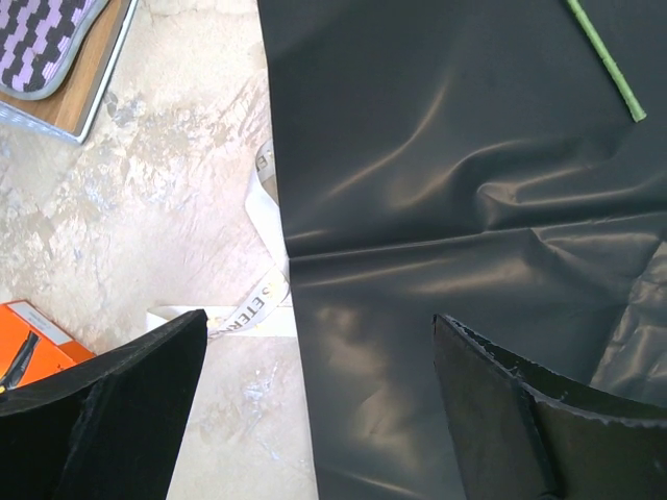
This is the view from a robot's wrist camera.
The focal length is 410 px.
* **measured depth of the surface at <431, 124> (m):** 0.311
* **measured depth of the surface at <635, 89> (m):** 0.290
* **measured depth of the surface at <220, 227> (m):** 0.342
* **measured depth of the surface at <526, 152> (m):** 0.302
